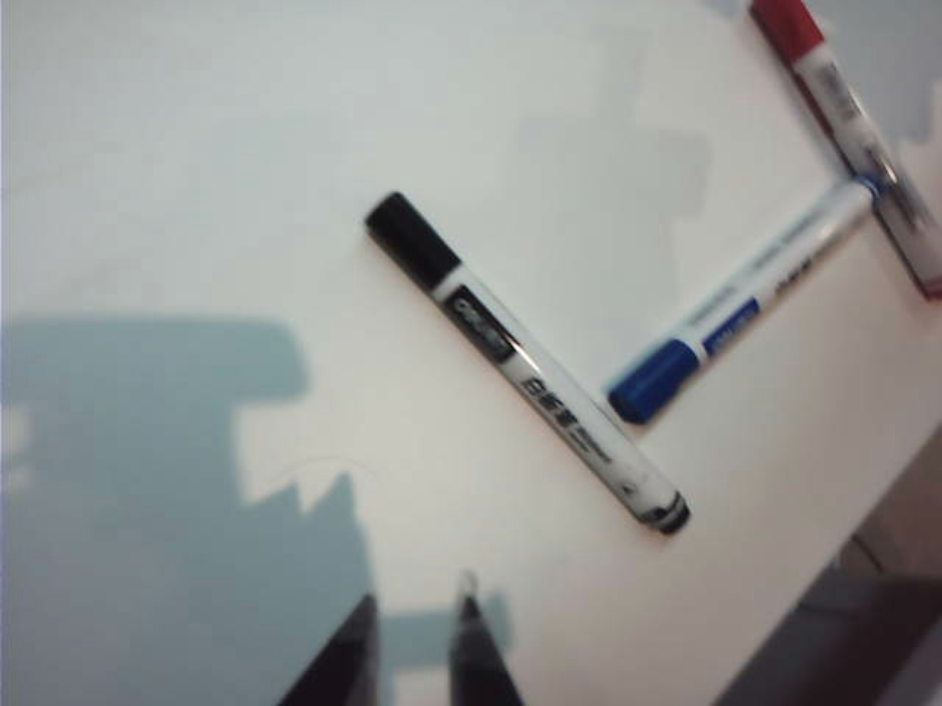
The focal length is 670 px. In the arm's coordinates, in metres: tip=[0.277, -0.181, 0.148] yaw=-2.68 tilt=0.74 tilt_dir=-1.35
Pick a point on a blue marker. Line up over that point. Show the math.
Blue marker: at (770, 272)
Going straight down, the gripper lands at: (369, 553)
Offset right in the image: about 0.137 m
Offset up in the image: about 0.100 m
Image right, in the arm's axes = (cos(yaw), sin(yaw)) = (cos(-2.68), sin(-2.68)) = (-0.895, -0.445)
Image up, in the arm's axes = (-sin(yaw), cos(yaw)) = (0.445, -0.895)
Move = offset right * image right + offset up * image up = 0.137 * (-0.895, -0.445) + 0.100 * (0.445, -0.895) = (-0.078, -0.150) m
Goal = tip + move = (0.277, -0.181) + (-0.078, -0.150) = (0.199, -0.331) m
Length of the move = sqrt((-0.078)^2 + (-0.150)^2) = 0.169 m
Lined up before the move (within 0.02 m)? 0.169 >= 0.02, so no
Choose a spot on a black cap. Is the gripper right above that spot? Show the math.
Black cap: at (398, 227)
Going straight down, the gripper lands at: (369, 553)
Offset right in the image: about 0.002 m
Offset up in the image: about 0.100 m
Image right, in the arm's axes = (cos(yaw), sin(yaw)) = (cos(-2.68), sin(-2.68)) = (-0.895, -0.445)
Image up, in the arm's axes = (-sin(yaw), cos(yaw)) = (0.445, -0.895)
Move = offset right * image right + offset up * image up = 0.002 * (-0.895, -0.445) + 0.100 * (0.445, -0.895) = (0.043, -0.090) m
Goal = tip + move = (0.277, -0.181) + (0.043, -0.090) = (0.320, -0.271) m
Length of the move = sqrt(0.043^2 + (-0.090)^2) = 0.100 m
Lined up (within 0.02 m)? 0.100 >= 0.02, so no
